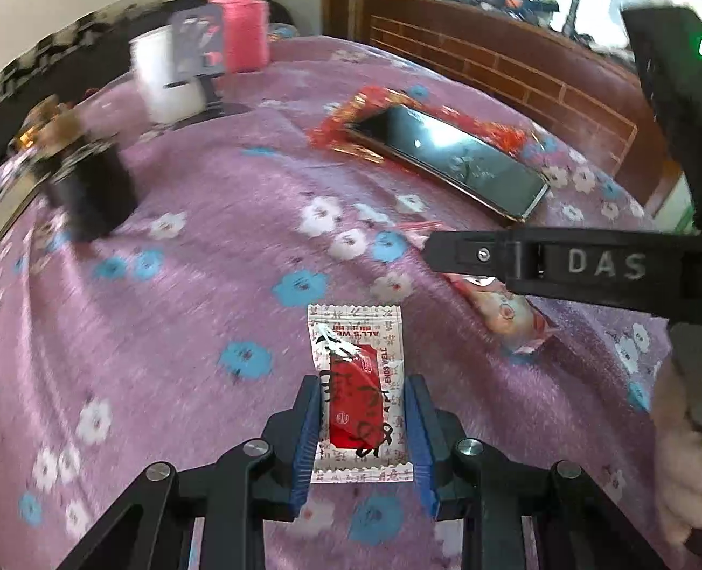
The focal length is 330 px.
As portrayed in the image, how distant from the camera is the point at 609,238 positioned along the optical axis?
0.189ft

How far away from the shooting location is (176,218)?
197 millimetres

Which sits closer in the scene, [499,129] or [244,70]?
[499,129]

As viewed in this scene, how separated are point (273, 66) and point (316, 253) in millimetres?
334

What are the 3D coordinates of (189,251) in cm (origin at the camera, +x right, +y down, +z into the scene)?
(-9.6, -2.1, 18.2)

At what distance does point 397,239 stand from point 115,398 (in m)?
0.174

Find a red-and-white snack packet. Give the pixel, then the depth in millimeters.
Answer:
[360,395], 108 millimeters

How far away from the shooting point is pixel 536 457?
0.116 meters

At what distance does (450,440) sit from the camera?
0.260 ft

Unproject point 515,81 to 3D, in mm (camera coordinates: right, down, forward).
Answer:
(414, -528, 657)

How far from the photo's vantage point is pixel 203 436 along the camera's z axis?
0.123 metres

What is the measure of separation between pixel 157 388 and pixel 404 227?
0.520 feet

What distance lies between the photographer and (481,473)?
0.209 ft

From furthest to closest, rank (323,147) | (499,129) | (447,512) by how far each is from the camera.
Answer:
(499,129) > (323,147) > (447,512)

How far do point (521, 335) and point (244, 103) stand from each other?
324mm

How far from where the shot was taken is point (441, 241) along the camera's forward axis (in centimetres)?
13.8

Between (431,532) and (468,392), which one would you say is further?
(468,392)

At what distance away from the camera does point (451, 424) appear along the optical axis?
0.086 metres

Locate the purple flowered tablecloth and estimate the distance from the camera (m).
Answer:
[190, 280], 0.170 m
